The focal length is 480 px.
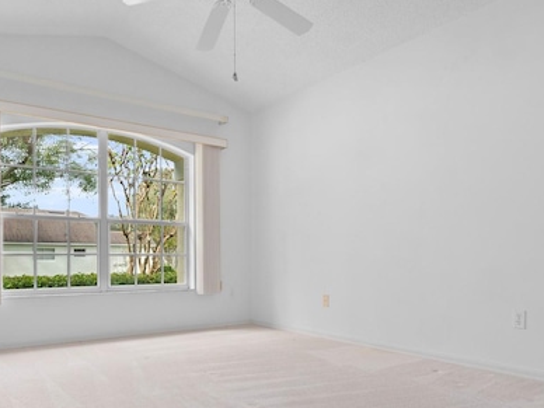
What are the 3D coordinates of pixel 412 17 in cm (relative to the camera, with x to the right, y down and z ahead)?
(108, -143, 398)

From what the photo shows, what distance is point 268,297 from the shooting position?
220 inches

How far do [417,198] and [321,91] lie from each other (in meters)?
1.61

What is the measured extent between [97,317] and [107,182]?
1387mm

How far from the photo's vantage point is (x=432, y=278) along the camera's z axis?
12.9 feet

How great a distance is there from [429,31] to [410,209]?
143cm

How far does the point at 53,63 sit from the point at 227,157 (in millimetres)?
2076

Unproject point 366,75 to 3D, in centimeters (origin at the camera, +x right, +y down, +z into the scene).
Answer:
(86, -117, 463)

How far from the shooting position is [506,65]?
3.64 m

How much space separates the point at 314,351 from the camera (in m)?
4.13

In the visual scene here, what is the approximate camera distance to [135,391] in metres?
2.84

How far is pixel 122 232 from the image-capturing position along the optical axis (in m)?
5.07

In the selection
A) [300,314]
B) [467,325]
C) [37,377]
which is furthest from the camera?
[300,314]

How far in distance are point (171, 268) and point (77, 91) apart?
82.4 inches

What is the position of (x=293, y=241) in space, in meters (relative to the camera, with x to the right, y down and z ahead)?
(0.23, 0.42, 5.29)

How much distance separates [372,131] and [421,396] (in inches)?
97.3

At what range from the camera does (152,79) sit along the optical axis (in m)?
5.25

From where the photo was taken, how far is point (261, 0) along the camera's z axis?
2903mm

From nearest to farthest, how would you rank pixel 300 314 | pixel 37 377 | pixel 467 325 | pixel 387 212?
1. pixel 37 377
2. pixel 467 325
3. pixel 387 212
4. pixel 300 314

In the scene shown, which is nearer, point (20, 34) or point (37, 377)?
point (37, 377)

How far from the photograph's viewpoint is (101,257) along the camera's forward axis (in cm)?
485

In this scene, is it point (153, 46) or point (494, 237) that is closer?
point (494, 237)

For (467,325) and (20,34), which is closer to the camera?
(467,325)
